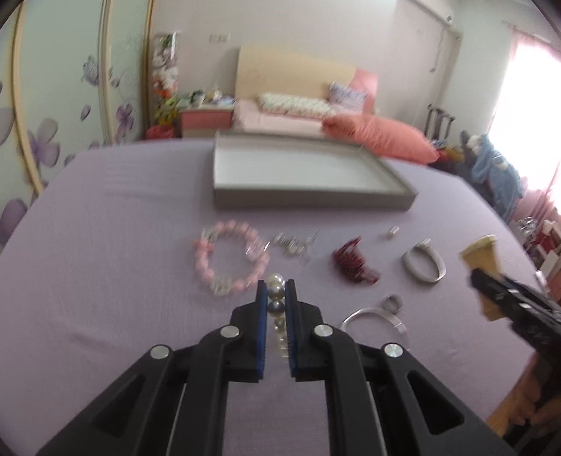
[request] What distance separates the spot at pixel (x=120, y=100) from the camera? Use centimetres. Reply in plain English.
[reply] The z-distance from the camera to the spot at pixel (x=120, y=100) is 117.2 cm.
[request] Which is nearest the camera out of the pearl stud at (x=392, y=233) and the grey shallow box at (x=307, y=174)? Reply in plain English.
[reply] Of the pearl stud at (x=392, y=233) and the grey shallow box at (x=307, y=174), the one in front from the camera's view is the pearl stud.
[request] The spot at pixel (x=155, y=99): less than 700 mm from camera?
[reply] nope
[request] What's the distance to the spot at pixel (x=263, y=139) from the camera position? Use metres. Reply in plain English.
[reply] In this image, the depth of the spot at pixel (x=263, y=139) is roughly 0.439 m.
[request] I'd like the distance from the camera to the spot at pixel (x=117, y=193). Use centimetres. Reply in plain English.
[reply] The estimated depth of the spot at pixel (x=117, y=193) from the camera is 27.3 cm.
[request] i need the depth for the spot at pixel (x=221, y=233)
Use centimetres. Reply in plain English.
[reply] Along the camera's viewing axis, the spot at pixel (x=221, y=233) is 25.2 cm out.
